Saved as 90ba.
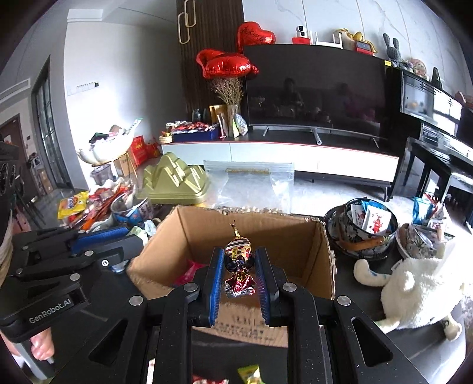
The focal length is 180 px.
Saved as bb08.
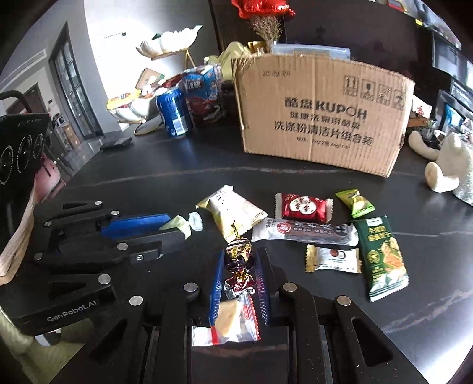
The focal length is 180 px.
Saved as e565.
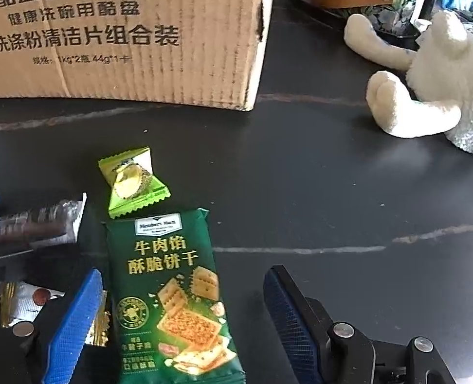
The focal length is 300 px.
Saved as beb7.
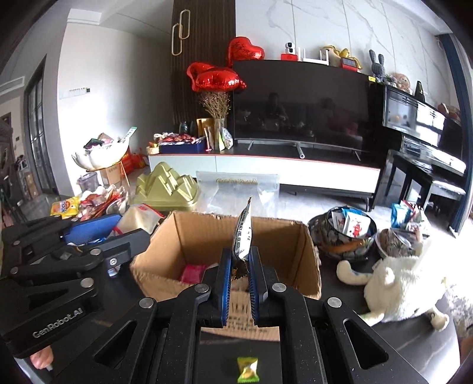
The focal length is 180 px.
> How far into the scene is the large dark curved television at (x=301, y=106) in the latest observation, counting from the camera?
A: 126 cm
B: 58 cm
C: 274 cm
A: 126 cm
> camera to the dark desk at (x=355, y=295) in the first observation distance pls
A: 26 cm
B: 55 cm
A: 26 cm
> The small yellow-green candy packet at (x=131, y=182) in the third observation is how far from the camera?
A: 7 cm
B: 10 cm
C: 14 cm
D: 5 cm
C: 14 cm
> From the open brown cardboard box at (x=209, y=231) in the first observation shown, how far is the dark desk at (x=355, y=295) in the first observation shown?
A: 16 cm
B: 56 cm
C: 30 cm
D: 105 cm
C: 30 cm
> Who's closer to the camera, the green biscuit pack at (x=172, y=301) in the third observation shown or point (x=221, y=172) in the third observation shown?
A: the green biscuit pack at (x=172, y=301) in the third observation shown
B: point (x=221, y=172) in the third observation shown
A: the green biscuit pack at (x=172, y=301) in the third observation shown
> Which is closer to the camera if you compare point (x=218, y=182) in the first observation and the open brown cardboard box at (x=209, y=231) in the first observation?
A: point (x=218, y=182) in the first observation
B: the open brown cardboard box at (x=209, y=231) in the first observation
B: the open brown cardboard box at (x=209, y=231) in the first observation
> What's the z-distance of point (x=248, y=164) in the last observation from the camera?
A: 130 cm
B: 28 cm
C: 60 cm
A: 130 cm
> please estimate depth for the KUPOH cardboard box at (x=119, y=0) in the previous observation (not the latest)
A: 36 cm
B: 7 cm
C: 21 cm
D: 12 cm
D: 12 cm
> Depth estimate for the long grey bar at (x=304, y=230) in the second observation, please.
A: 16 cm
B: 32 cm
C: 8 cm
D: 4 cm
A: 16 cm
